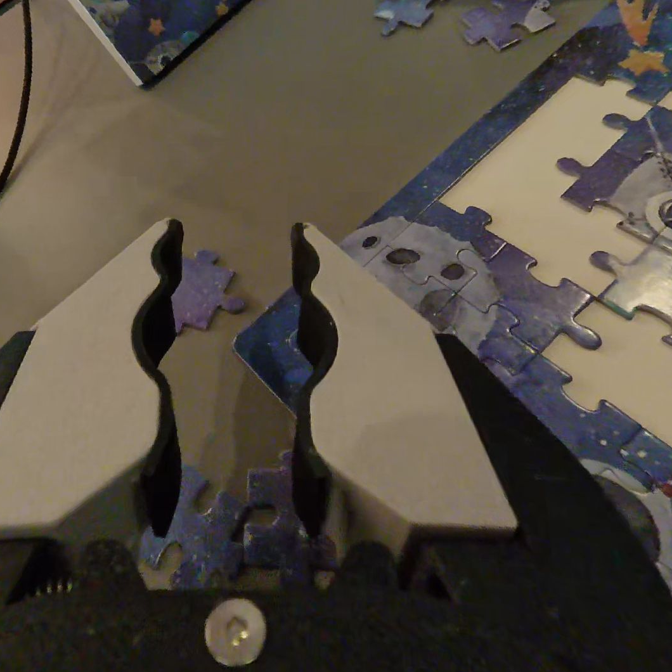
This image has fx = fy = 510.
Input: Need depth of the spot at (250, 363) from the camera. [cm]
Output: 18.3 cm.
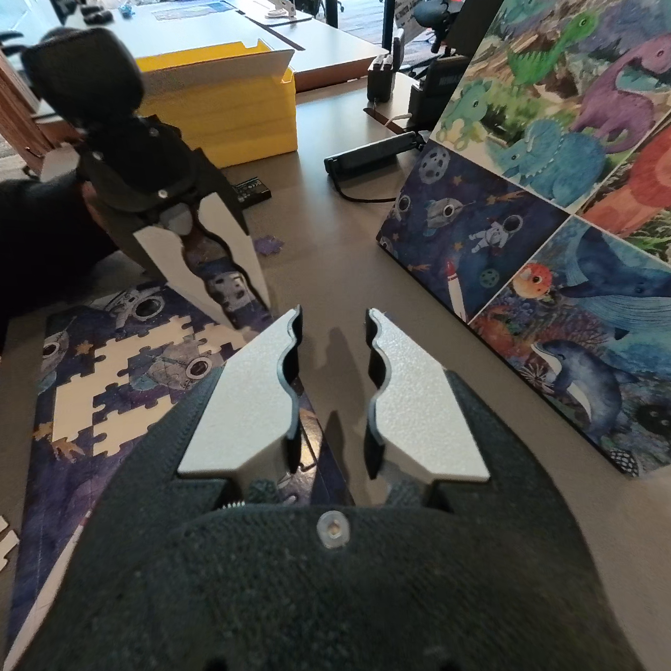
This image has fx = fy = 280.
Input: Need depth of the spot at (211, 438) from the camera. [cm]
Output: 7.0 cm.
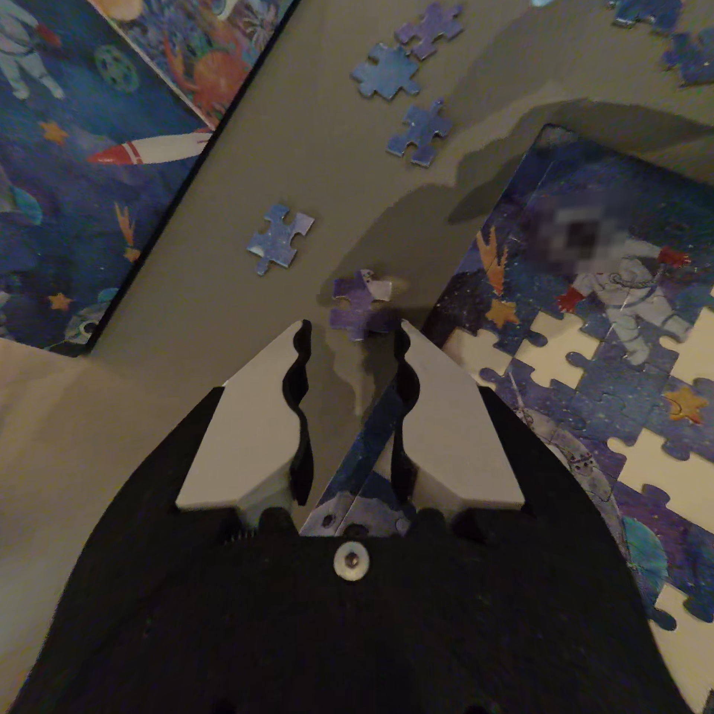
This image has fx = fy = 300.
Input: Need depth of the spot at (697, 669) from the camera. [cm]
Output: 11.8 cm.
